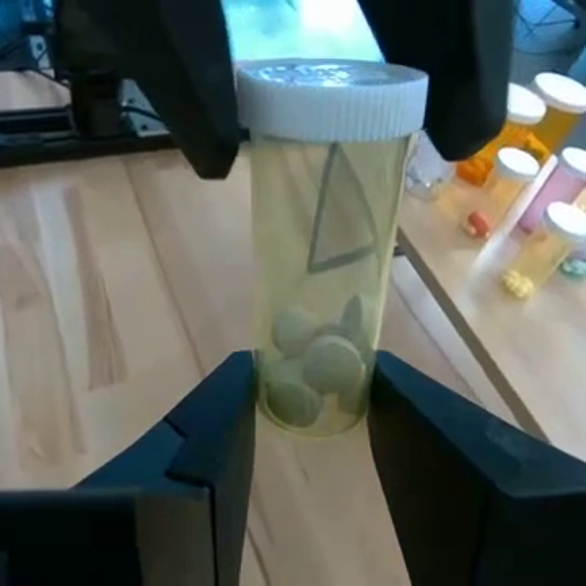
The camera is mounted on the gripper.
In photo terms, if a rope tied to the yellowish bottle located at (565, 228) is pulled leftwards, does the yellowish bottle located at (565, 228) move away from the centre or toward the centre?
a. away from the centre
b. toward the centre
b

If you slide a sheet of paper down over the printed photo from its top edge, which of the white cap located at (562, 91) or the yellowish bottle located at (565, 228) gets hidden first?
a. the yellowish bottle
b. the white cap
b

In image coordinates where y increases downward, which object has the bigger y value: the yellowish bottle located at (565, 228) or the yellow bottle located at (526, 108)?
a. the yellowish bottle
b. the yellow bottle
a

